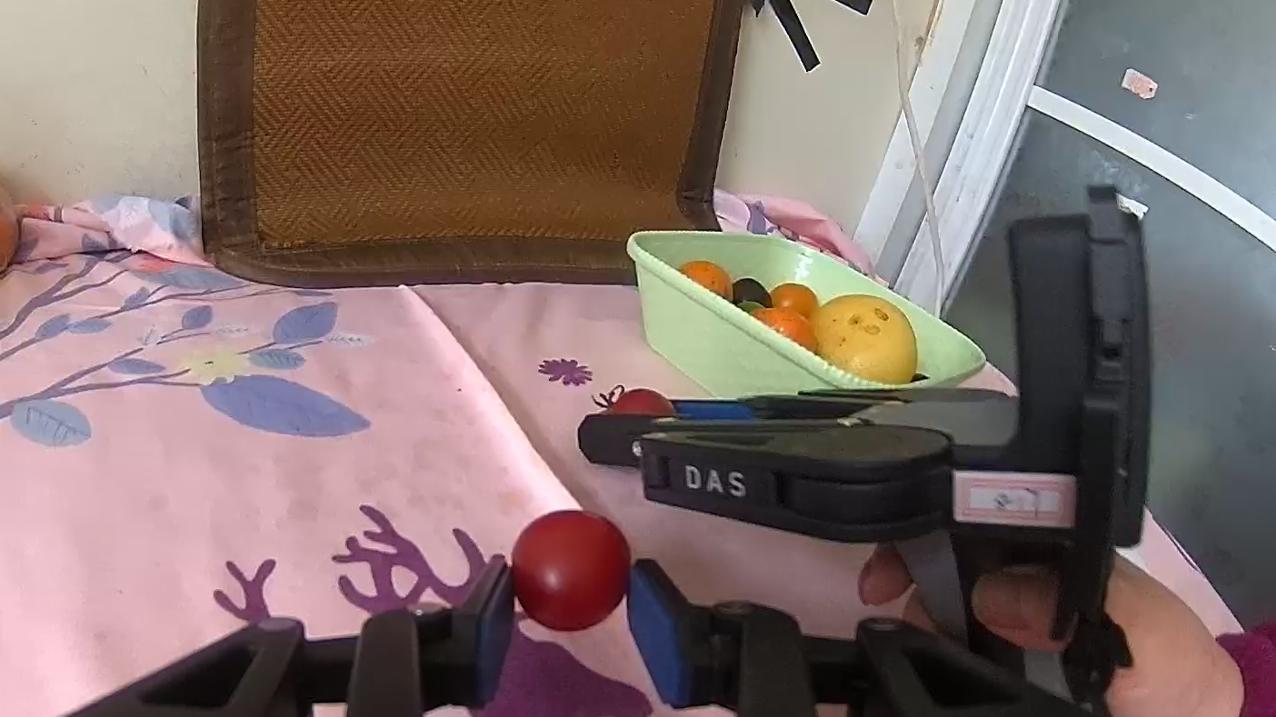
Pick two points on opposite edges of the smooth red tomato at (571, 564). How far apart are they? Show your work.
Real span ≈ 2.7 cm
Opposite edges: (571, 510), (571, 630)
Span in the image = 630 − 510 = 120 px
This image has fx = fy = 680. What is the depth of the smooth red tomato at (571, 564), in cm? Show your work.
Depth = focal length × real span ÷ span in the image = 680 × 2.7 ÷ 120 = 15.3 cm
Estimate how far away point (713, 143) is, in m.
0.519
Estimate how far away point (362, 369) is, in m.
0.287
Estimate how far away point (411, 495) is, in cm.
22.8
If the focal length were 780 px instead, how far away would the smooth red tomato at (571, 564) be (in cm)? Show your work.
Depth = focal length × real span ÷ span in the image = 780 × 2.7 ÷ 120 = 17.6 cm
